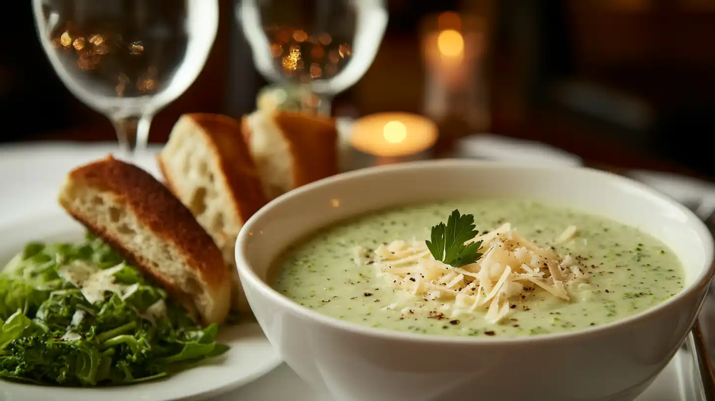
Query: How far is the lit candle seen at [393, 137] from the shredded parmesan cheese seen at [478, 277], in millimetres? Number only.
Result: 264
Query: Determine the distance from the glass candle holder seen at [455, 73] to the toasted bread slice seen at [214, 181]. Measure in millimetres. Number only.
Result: 422
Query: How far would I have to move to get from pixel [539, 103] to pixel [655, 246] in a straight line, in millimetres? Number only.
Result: 709
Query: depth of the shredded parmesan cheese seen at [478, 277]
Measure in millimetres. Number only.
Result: 371
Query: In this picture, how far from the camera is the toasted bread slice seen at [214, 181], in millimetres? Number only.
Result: 464
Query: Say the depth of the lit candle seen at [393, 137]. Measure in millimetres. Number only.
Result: 627
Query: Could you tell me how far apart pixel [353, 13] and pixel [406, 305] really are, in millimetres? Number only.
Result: 202
